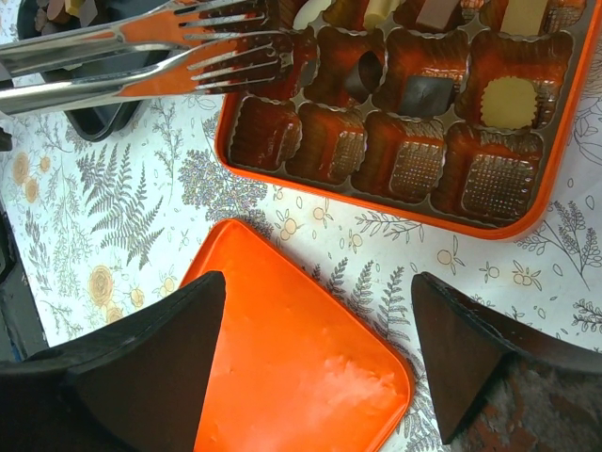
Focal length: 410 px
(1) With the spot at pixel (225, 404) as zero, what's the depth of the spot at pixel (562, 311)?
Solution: -0.108 meters
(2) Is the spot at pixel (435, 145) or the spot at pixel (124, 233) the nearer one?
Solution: the spot at pixel (435, 145)
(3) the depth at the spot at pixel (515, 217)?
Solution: 0.208 meters
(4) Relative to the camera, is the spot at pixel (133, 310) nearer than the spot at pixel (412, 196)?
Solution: no
